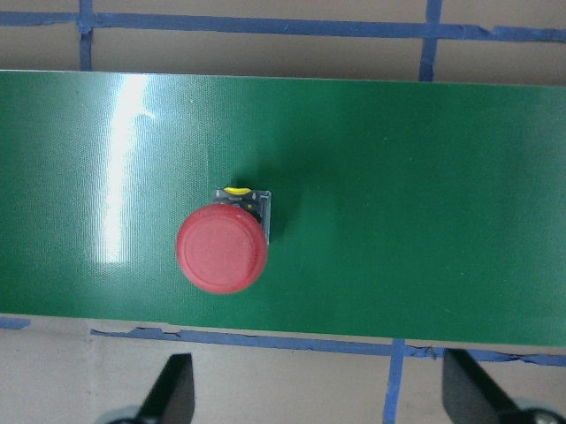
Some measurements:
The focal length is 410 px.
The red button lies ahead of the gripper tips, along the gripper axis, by 2.8 cm.
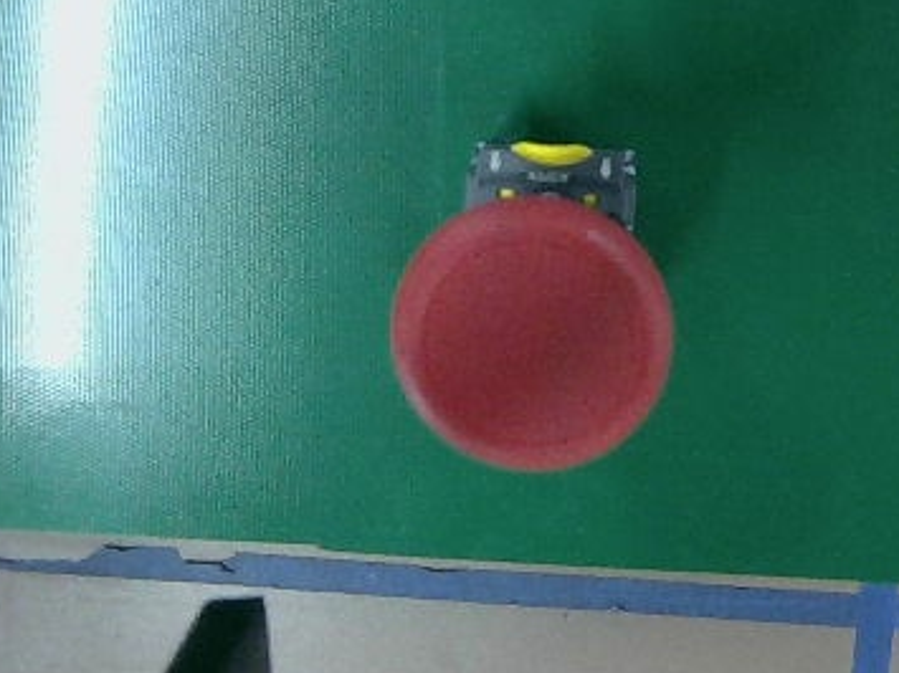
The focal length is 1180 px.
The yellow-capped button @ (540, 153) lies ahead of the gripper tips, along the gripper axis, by 6.7 cm.
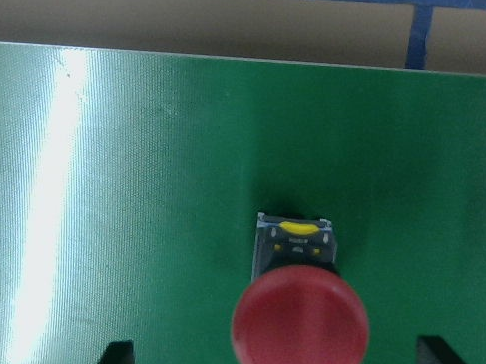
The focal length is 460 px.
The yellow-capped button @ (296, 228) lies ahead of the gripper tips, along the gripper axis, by 2.5 cm.
